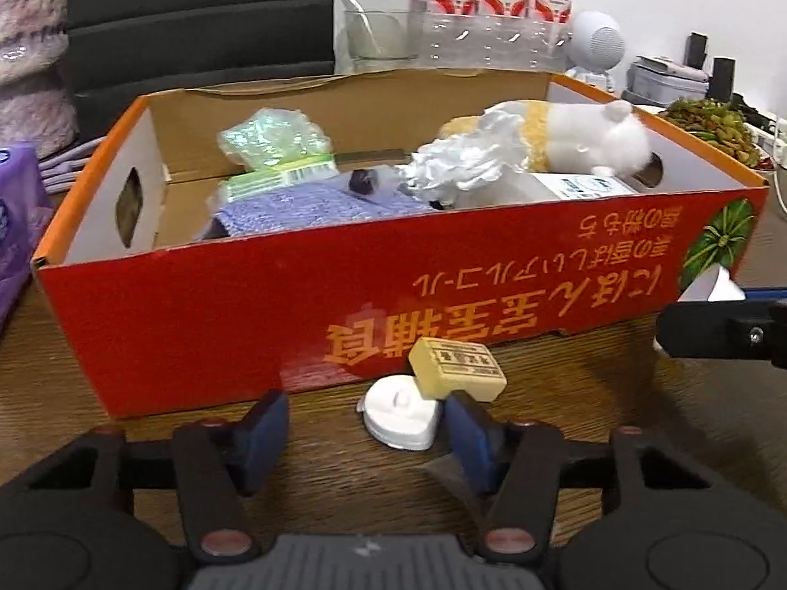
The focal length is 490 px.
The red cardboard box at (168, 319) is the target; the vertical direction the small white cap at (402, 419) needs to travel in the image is up.
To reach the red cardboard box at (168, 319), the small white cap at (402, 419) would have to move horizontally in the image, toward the left.
